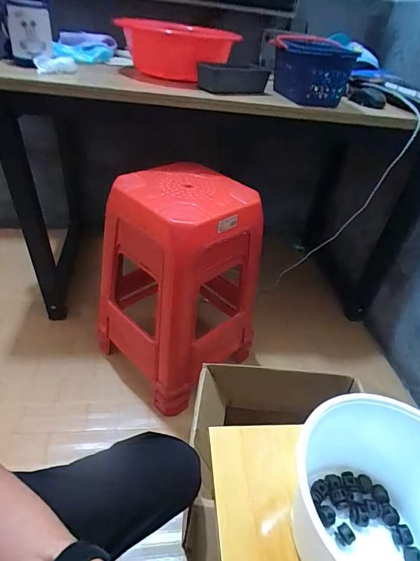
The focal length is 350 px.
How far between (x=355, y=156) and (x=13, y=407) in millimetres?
1168

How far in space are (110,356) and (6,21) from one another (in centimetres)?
90.9

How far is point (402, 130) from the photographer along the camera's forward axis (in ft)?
2.94

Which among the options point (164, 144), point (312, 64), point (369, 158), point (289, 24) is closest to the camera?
point (312, 64)

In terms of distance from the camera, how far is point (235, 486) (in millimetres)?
376

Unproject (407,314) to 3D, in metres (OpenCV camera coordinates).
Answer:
(0.647, 0.112, 1.147)

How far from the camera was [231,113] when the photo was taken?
867 mm

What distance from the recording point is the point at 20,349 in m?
1.13

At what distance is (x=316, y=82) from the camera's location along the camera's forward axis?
2.682 feet

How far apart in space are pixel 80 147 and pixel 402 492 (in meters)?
1.22

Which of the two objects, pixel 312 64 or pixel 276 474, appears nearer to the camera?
pixel 276 474

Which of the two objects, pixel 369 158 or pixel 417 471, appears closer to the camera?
pixel 417 471

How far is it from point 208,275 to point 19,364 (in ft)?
2.30

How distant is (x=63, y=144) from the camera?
1.18 m

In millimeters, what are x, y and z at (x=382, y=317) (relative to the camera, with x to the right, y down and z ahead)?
(628, 136, 1279)

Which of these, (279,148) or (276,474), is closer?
(276,474)

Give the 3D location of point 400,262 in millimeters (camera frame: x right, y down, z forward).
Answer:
(656, -63, 1210)

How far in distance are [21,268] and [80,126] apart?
1.951ft

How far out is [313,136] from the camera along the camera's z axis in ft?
3.02

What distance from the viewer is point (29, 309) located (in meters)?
1.24

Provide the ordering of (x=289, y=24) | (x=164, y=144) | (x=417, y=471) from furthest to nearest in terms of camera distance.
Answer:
(x=289, y=24) → (x=164, y=144) → (x=417, y=471)

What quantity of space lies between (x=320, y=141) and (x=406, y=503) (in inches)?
32.93

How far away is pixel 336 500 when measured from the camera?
0.36m
